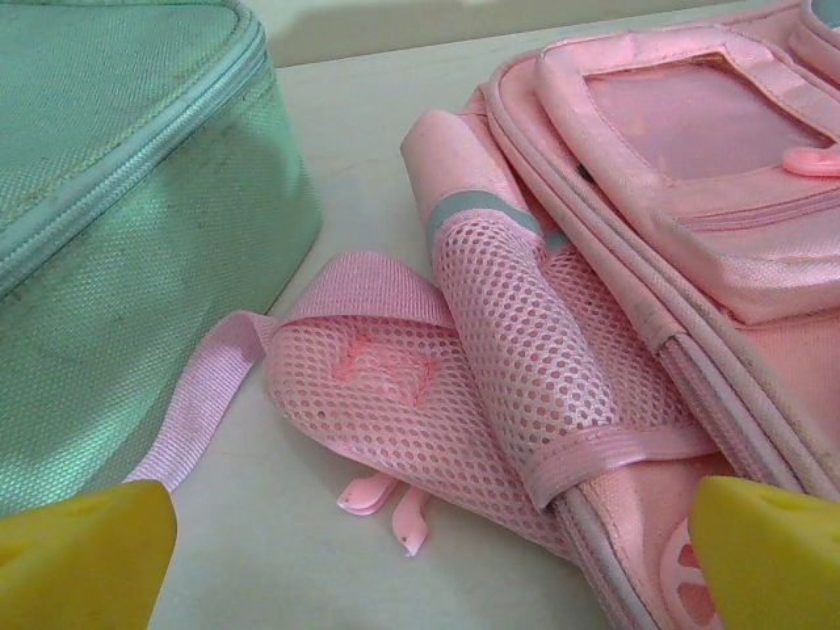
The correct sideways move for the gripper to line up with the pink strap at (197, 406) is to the left.
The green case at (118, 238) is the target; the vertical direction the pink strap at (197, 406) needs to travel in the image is up.
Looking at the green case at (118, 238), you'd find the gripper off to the right in this shot.
